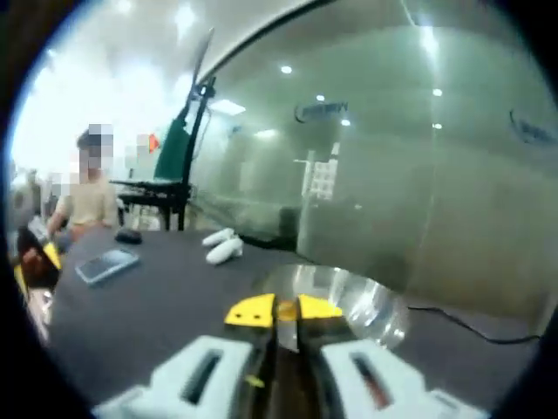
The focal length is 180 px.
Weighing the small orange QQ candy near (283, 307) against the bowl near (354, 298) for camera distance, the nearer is the small orange QQ candy.
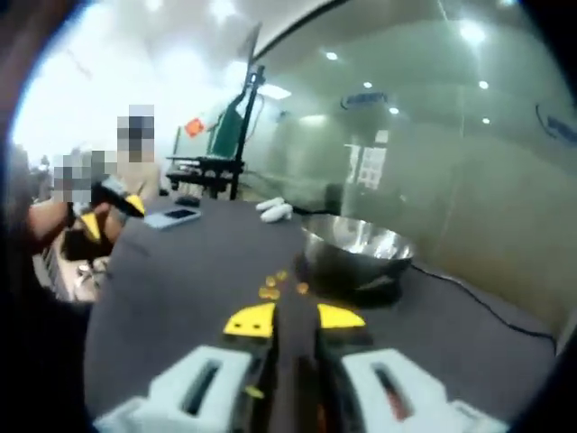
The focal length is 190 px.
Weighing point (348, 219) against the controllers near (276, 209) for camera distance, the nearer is point (348, 219).
